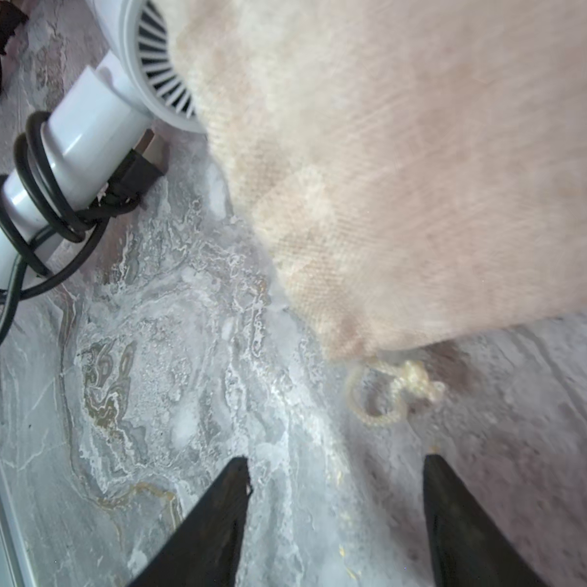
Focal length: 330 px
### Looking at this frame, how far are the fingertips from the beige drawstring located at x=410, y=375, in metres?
0.039

